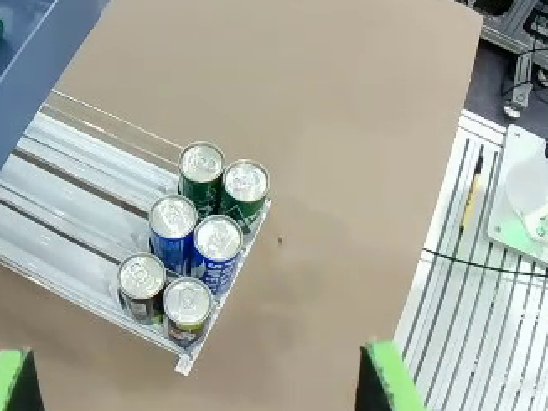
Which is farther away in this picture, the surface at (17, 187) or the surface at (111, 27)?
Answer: the surface at (111, 27)
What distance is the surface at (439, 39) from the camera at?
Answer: 990 millimetres
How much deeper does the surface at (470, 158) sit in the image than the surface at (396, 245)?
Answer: 249 millimetres
